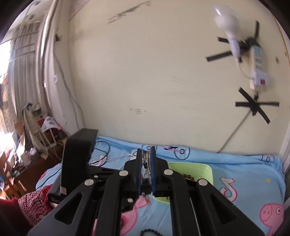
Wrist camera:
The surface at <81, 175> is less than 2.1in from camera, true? no
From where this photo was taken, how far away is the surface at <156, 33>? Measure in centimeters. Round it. 33cm
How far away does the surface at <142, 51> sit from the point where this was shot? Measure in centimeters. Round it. 39cm
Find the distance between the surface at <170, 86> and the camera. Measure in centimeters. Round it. 40cm
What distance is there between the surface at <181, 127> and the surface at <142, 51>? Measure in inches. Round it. 14in
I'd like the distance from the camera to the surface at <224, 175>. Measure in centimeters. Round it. 31cm
